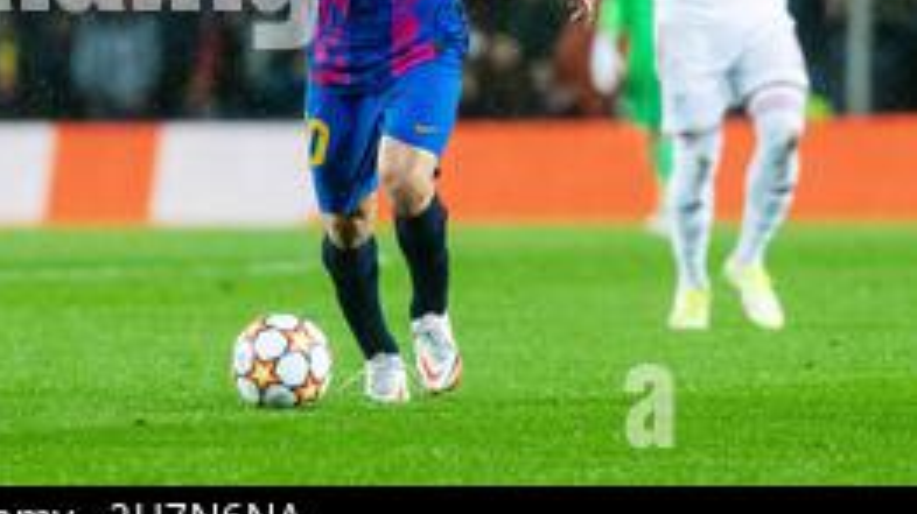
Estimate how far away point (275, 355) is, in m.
18.297
